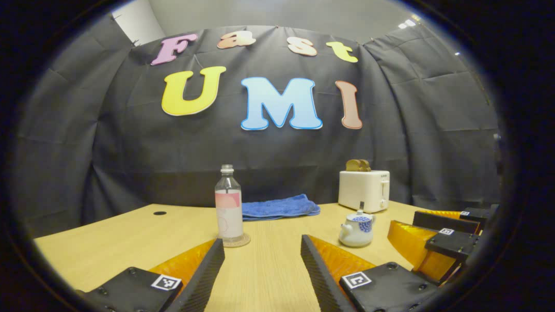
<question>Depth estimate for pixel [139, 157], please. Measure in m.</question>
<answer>Somewhere near 0.618 m.</answer>
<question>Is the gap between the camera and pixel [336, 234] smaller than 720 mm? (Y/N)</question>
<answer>Y</answer>
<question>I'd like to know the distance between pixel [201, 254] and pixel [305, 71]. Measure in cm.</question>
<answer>99.9 cm or so.</answer>
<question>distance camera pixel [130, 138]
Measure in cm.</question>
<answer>The depth is 61.0 cm.</answer>
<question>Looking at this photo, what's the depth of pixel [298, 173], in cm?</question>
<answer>It's about 75.3 cm away.</answer>
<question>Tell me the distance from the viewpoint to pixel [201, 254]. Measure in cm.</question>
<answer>Around 9.9 cm.</answer>
